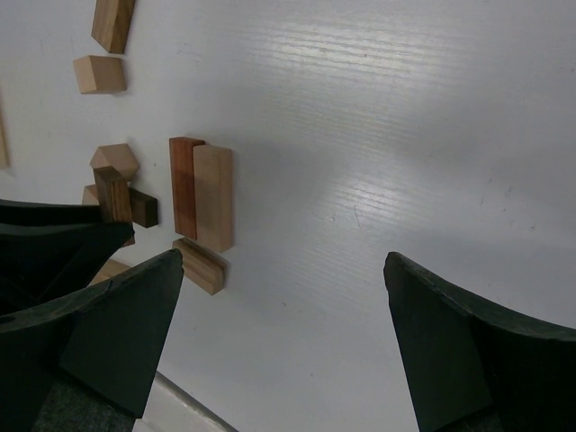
Farther one, the surface at 513,251 or the surface at 176,393?
=> the surface at 176,393
Say the depth of the surface at 538,211.
=> 18.5 cm
Depth reading at the surface at 184,229?
=> 32.5 cm
